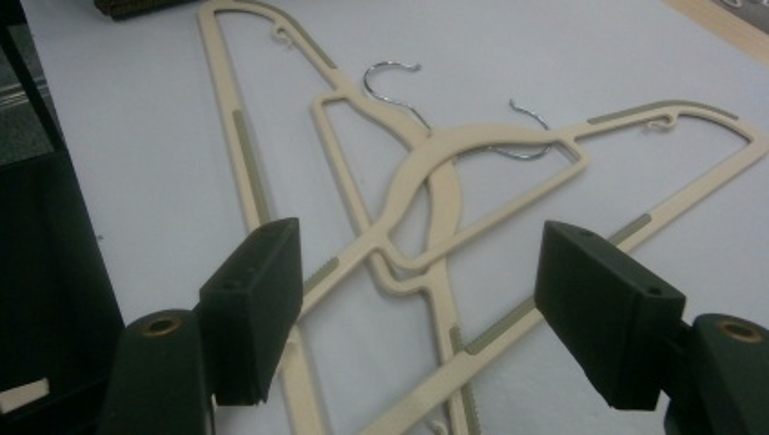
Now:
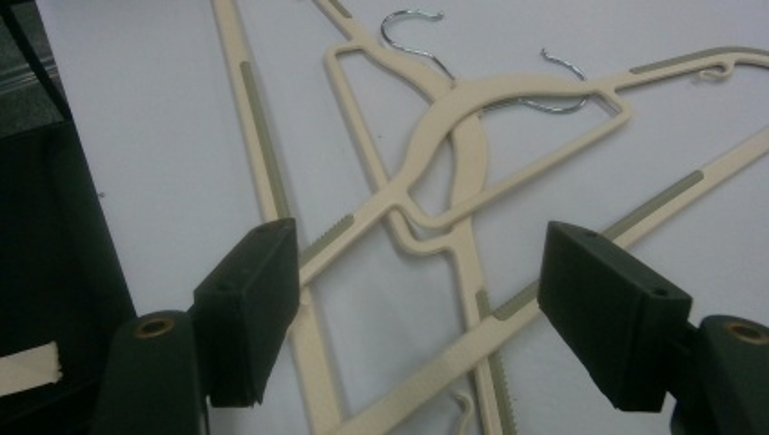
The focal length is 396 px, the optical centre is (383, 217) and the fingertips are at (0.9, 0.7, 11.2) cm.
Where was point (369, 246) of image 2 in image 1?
[353, 287]
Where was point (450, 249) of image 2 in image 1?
[427, 288]
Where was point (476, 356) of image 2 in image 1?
[449, 387]
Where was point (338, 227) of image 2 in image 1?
[324, 269]
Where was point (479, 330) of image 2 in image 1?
[453, 364]
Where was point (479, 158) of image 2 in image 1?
[453, 202]
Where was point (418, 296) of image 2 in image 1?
[397, 334]
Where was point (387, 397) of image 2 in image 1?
[369, 428]
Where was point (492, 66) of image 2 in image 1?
[465, 115]
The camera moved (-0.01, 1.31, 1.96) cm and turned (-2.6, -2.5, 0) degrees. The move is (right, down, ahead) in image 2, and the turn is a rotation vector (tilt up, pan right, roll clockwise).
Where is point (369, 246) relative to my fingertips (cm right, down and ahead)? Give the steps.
Same point in image 1: (353, 287)
Lens distortion: small
Corrected for the turn = (353, 287) rotated by (2.6, 2.5, 0) degrees = (370, 268)
Parallax in y = 268 - 246 = 22 px
Pixels from centre = 268 - 217 = 51 px
Depth = (focal length * move down - pixels from centre * move ahead) / parallax = (396 * 1.31 - 51 * 1.96) / 22 = (518.76 - 99.96) / 22 = 418.8 / 22 = 19.0 cm
Right of the camera = (x - centre x) * depth / focal length = (369 - 383) * 19.0 / 396 = -0.7 cm
Down from the camera = (y - centre y) * depth / focal length = (246 - 217) * 19.0 / 396 = 1.4 cm
Offset = (right, down, depth) - fingertips = (-0.7, 1.4, 19.0) - (0.9, 0.7, 11.2) = (-1.6, 0.7, 7.8) cm
Between the fingers? no
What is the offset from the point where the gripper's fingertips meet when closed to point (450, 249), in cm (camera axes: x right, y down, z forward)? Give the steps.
Same point in image 1: (427, 288)
Lens distortion: small
Corrected for the turn = (427, 288) rotated by (2.6, 2.5, 0) degrees = (444, 270)
Parallax in y = 270 - 249 = 21 px
Pixels from centre = 270 - 217 = 53 px
Depth = (focal length * move down - pixels from centre * move ahead) / parallax = (396 * 1.31 - 53 * 1.96) / 21 = (518.76 - 103.88) / 21 = 414.88 / 21 = 19.8 cm
Right of the camera = (x - centre x) * depth / focal length = (450 - 383) * 19.8 / 396 = 3.4 cm
Down from the camera = (y - centre y) * depth / focal length = (249 - 217) * 19.8 / 396 = 1.6 cm
Offset = (right, down, depth) - fingertips = (3.4, 1.6, 19.8) - (0.9, 0.7, 11.2) = (2.5, 0.9, 8.6) cm
Between the fingers? no
